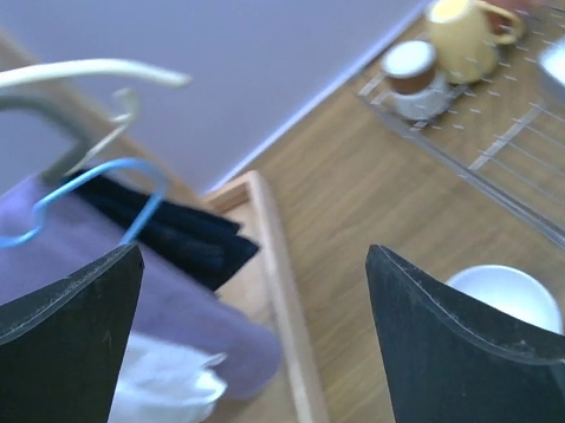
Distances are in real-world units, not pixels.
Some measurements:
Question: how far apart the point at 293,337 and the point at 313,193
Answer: That's roughly 241mm.

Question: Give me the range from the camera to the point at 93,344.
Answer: Its depth is about 109mm.

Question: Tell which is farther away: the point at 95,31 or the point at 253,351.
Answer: Farther: the point at 95,31

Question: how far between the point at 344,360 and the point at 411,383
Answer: I'd say 503mm.

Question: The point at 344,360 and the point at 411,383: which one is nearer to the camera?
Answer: The point at 411,383, I think.

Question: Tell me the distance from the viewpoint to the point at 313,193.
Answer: 728mm, roughly.

